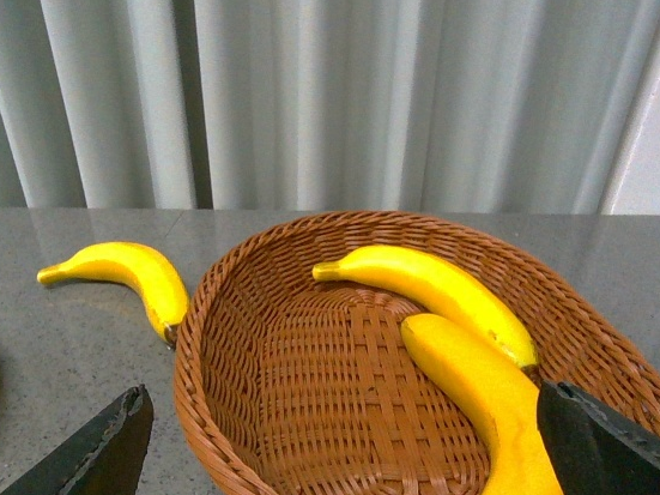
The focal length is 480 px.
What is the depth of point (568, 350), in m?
0.301
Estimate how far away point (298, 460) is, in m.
0.268
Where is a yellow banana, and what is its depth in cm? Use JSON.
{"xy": [425, 277], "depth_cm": 38.2}
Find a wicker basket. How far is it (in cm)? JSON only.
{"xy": [310, 417], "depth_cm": 29.5}
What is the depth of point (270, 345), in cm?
35.6
